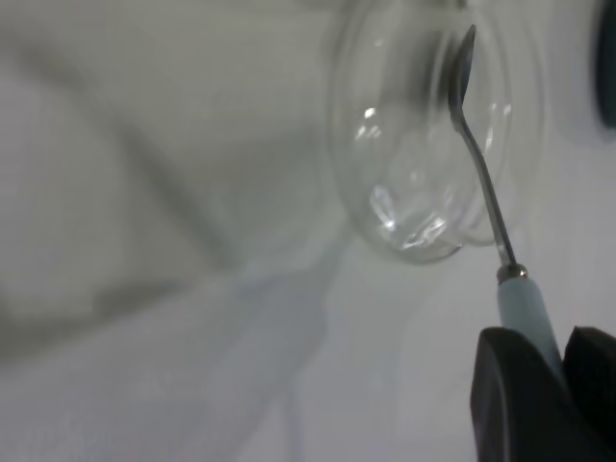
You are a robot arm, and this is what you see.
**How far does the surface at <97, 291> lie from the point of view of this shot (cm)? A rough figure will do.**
That's 12 cm.

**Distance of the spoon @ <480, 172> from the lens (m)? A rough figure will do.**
It's about 0.23 m away.

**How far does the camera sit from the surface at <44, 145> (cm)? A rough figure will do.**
Close to 11 cm.

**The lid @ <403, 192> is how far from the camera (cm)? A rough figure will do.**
Its depth is about 19 cm.

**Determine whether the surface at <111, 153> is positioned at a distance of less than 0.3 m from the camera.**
yes

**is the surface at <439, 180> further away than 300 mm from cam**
no

